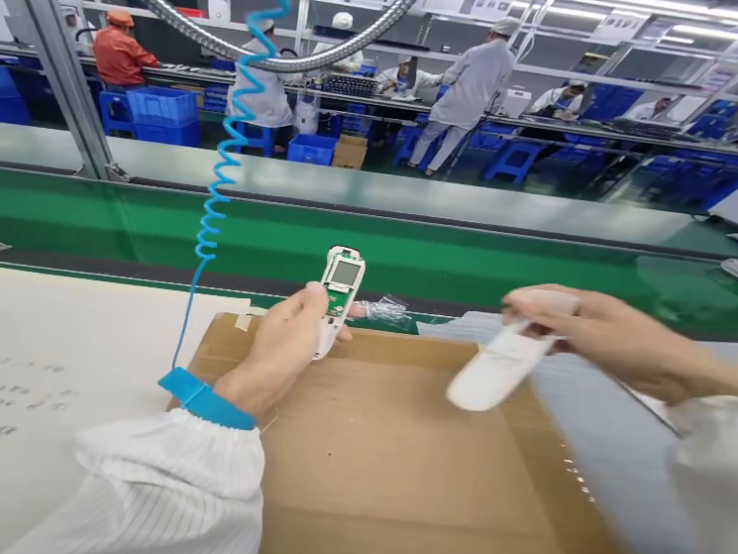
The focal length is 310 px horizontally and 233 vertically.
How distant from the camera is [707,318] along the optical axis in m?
1.263

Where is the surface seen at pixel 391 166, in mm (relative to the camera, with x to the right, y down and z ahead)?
(250, -1917, 4227)

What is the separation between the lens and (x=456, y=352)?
39.4 centimetres

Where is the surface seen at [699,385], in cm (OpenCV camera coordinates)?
(19.9, 9.0, 24.1)

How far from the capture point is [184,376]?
200 millimetres

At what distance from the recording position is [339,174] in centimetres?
310.9

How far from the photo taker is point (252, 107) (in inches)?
105.19

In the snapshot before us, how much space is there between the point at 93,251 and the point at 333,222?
73.2 cm

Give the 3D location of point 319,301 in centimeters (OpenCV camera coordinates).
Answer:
(-4.6, 2.9, 27.4)

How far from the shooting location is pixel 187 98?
2.457m

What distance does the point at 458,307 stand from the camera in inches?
18.43

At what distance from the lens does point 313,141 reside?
283.0 centimetres

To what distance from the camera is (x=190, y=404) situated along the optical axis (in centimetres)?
18.6
